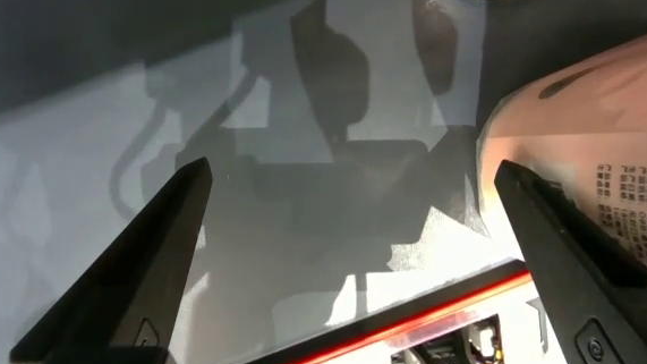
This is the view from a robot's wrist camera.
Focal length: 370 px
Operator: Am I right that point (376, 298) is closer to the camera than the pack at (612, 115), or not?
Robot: no
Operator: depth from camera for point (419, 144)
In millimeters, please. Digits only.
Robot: 160
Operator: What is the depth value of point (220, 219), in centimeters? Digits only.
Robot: 15.7
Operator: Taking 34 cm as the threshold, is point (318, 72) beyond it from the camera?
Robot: no
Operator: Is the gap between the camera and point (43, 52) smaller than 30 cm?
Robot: yes
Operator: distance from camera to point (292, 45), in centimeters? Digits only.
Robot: 15.5
